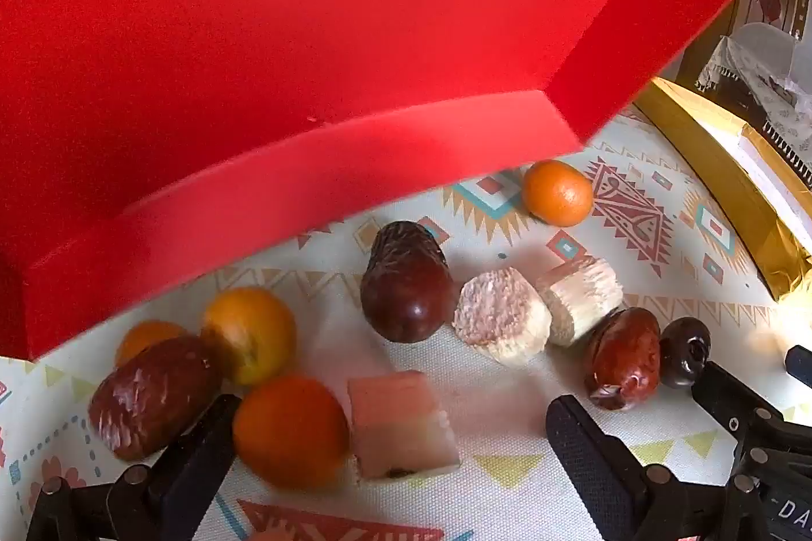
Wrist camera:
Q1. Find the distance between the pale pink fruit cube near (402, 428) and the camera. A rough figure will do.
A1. 8 cm

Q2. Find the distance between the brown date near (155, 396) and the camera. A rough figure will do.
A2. 7 cm

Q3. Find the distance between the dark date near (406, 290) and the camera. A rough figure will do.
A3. 11 cm

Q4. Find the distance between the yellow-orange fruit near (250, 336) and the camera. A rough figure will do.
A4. 10 cm

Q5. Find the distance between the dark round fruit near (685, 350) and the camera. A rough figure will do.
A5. 10 cm

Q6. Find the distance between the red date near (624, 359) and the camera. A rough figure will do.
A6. 9 cm

